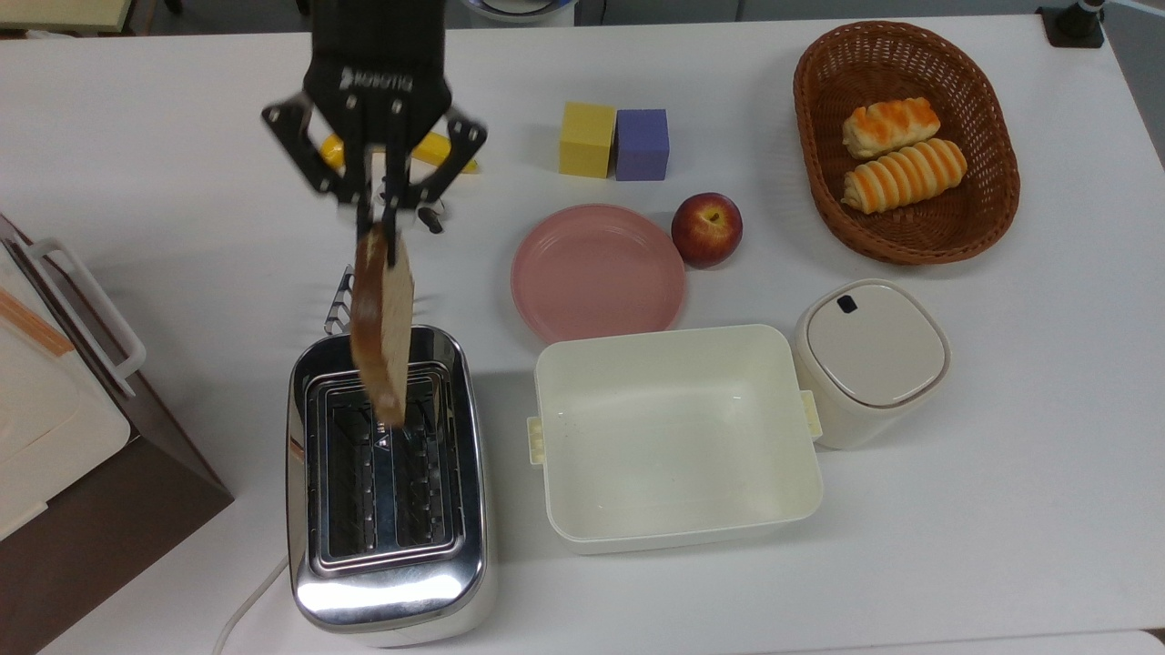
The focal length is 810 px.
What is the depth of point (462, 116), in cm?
48.0
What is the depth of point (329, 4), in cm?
43.1
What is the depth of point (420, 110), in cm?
47.0
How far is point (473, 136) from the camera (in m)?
0.475
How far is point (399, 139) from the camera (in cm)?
46.9
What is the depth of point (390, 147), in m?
0.470
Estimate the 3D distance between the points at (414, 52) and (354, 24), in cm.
3.4
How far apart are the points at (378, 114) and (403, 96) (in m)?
0.018
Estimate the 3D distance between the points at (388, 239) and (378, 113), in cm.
7.5
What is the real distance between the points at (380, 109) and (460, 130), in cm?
4.7
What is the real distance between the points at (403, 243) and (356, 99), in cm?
9.0
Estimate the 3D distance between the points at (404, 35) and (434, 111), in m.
0.048
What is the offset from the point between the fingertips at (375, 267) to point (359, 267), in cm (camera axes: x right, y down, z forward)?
-0.7, 0.1, -1.1
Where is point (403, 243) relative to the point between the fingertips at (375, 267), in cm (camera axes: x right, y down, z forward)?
1.9, -1.4, -0.7
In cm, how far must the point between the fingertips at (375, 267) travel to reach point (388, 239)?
2.5
